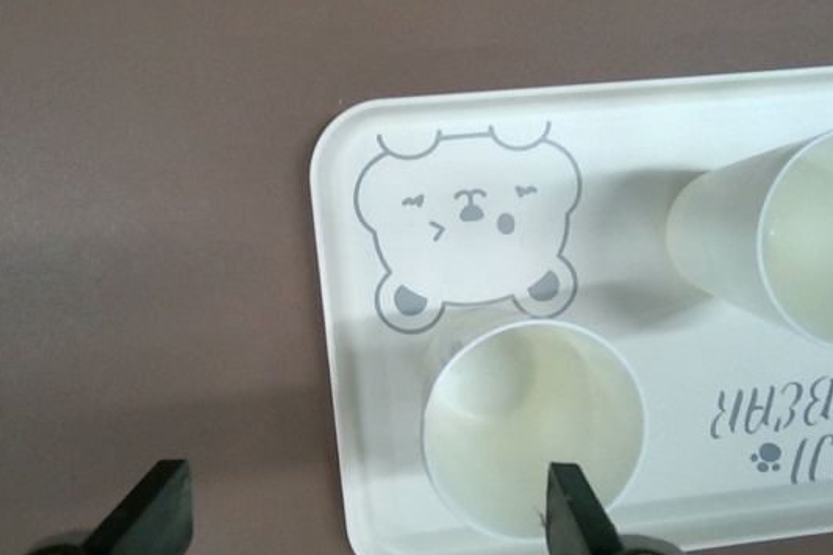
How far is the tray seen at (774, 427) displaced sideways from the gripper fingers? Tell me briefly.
Should be 19.2 centimetres to the right.
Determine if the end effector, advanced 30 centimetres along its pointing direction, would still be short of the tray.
no
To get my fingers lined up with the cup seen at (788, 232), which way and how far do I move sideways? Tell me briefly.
18.6 centimetres to the right, roughly.
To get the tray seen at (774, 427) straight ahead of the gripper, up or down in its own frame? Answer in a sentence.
You'd move down.
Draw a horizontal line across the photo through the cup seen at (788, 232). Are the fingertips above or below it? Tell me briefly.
In the photo, the fingertips are below the cup seen at (788, 232).
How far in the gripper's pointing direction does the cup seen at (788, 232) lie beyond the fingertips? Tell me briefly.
12.0 centimetres.
